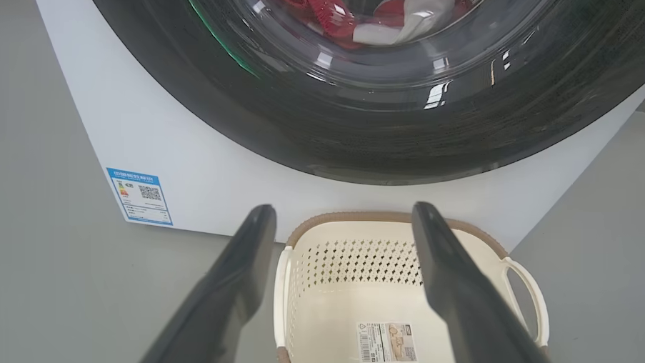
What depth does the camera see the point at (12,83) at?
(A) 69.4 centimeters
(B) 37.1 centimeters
A
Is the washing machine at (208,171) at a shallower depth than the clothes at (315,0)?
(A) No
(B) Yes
A
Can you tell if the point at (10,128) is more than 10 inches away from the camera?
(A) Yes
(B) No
A
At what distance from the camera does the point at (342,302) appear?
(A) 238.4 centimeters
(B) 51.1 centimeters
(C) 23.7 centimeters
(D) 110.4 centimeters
B
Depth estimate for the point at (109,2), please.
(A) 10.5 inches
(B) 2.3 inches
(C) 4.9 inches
A
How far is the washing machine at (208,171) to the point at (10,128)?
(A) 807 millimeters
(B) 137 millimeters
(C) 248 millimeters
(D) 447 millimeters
D
